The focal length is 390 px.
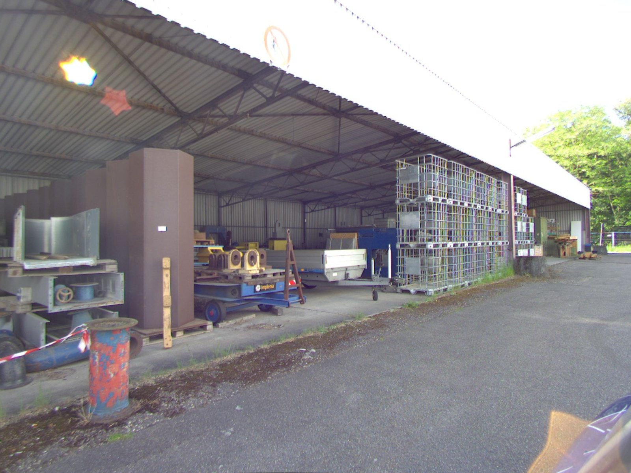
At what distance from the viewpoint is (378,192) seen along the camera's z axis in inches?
1133

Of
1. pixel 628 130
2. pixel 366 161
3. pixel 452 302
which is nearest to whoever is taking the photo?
pixel 452 302

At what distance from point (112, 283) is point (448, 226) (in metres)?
8.62

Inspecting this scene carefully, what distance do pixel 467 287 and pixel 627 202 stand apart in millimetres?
54850

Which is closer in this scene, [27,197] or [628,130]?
[27,197]

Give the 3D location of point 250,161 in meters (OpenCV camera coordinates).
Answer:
(-2.83, -3.13, 16.70)

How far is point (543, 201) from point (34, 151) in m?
41.0

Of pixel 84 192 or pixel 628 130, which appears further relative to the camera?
pixel 628 130

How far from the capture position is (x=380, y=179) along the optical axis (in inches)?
943

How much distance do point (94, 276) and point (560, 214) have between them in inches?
1650

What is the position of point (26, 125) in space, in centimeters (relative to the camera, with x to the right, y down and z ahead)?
(-841, -310, 1073)

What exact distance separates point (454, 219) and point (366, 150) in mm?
4803

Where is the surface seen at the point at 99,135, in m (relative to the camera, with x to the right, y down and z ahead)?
(-6.78, -3.06, 11.80)

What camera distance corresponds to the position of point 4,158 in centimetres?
1313

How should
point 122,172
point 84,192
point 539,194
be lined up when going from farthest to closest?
point 539,194 > point 84,192 > point 122,172

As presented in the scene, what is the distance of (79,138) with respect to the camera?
481 inches

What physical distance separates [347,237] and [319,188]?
36.8 ft

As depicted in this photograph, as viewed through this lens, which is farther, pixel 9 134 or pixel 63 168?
pixel 63 168

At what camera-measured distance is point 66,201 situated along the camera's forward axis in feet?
26.2

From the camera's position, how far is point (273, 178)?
19487 mm

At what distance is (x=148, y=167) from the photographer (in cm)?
541

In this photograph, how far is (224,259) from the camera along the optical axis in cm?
742

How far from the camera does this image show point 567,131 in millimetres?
46688
